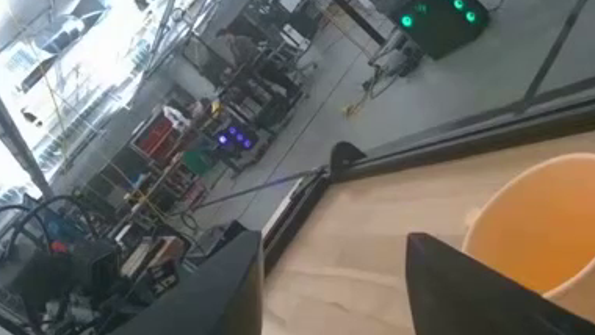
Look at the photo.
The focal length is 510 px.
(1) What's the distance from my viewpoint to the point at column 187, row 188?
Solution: 3.407 metres
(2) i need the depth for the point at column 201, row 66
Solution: 3.401 metres
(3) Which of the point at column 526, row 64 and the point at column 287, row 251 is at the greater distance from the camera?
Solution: The point at column 526, row 64
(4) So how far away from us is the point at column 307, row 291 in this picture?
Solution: 0.625 metres
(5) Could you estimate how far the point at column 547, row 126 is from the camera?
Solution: 0.433 metres
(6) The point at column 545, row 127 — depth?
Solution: 0.435 metres
